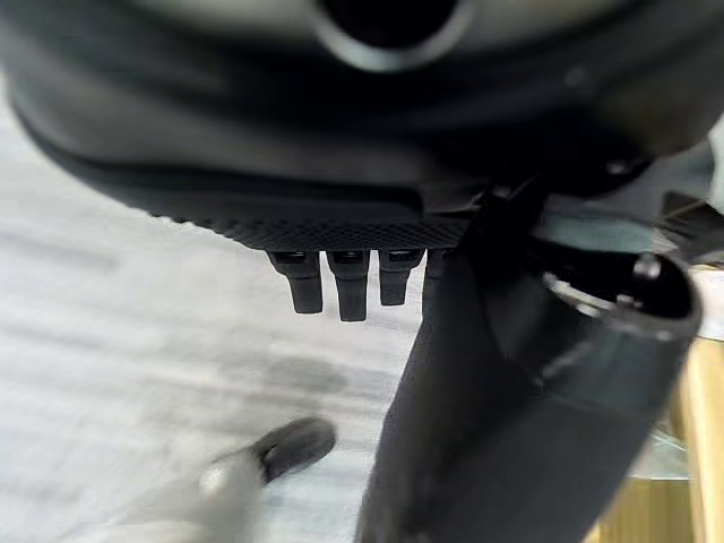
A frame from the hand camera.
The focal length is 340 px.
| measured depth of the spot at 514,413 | 6.0 cm |
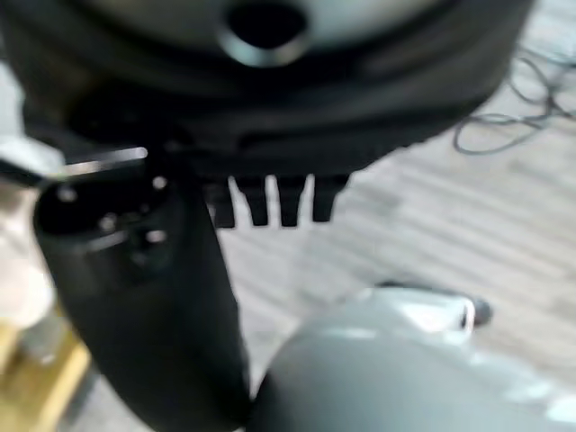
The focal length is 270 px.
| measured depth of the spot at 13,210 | 39.0 cm |
